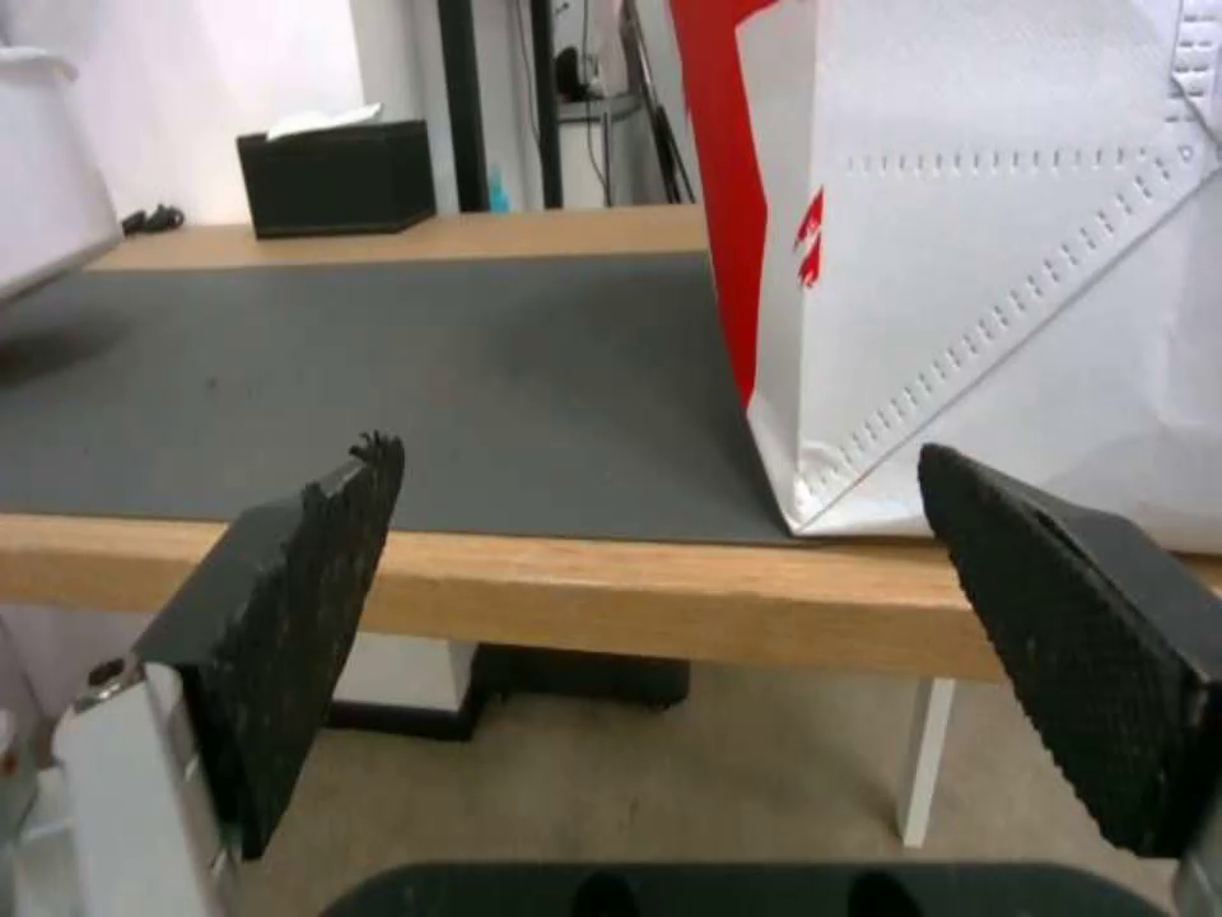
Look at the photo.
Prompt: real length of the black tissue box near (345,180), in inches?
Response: 9

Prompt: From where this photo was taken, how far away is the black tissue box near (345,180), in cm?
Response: 75

